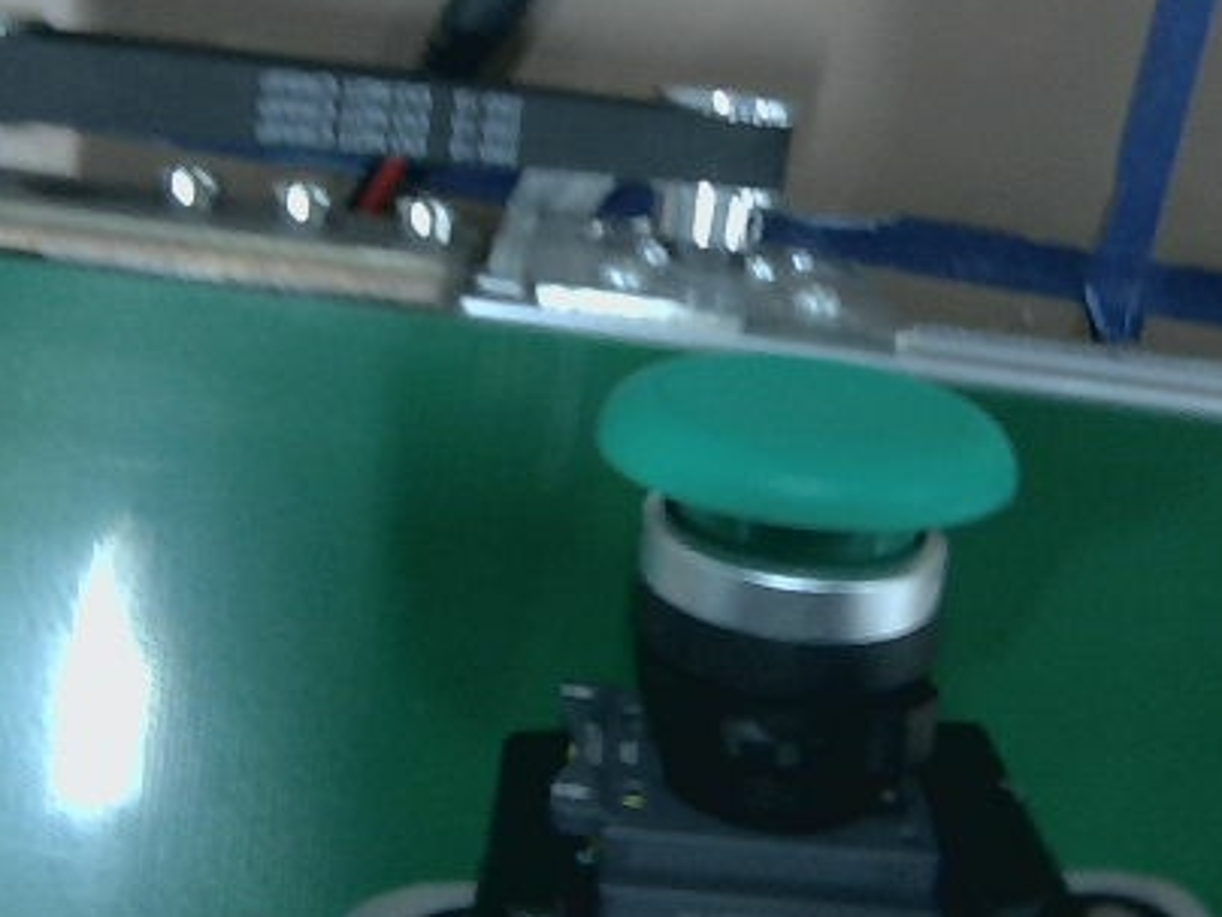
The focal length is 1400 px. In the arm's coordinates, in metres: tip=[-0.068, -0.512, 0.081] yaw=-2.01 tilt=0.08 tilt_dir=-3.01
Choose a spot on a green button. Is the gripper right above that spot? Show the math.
Green button: pixel (748, 437)
Spot straight below the gripper: (740, 811)
Gap right in the image ≈ -0.001 m
Gap up in the image ≈ 0.048 m
Image right, in the arm's axes = (cos(yaw), sin(yaw)) = (cos(-2.01), sin(-2.01)) = (-0.425, -0.905)
Image up, in the arm's axes = (-sin(yaw), cos(yaw)) = (0.905, -0.425)
Move = gap right · image right + gap up · image up = -0.001 · (-0.425, -0.905) + 0.048 · (0.905, -0.425) = (0.044, -0.019) m
Target = tip + move = (-0.068, -0.512) + (0.044, -0.019) = (-0.024, -0.531) m
Distance to move = √(0.044² + (-0.019)²) = 0.048 m
Lined up (within 0.02 m)? 0.048 ≥ 0.02, so no
